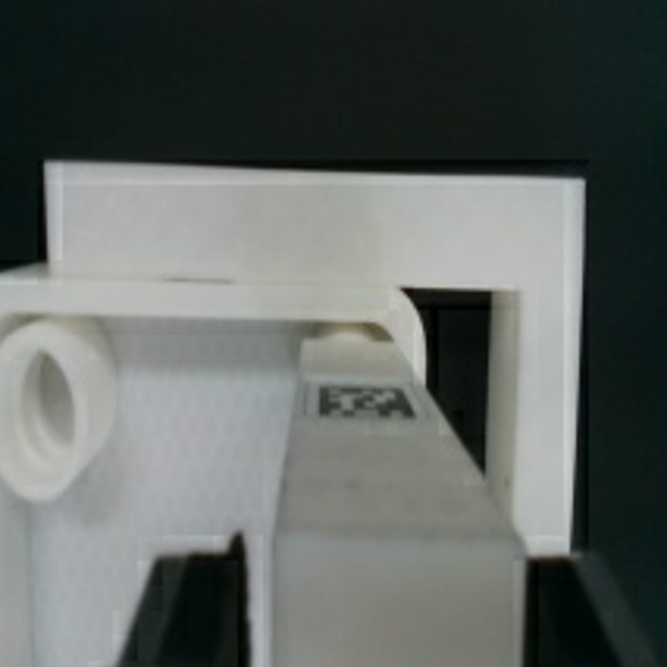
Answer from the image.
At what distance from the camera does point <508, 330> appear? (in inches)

6.7

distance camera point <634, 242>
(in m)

0.185

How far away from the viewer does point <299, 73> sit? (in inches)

7.1

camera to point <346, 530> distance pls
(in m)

0.061

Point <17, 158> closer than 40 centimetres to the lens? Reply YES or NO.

YES.

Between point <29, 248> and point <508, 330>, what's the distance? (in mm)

173

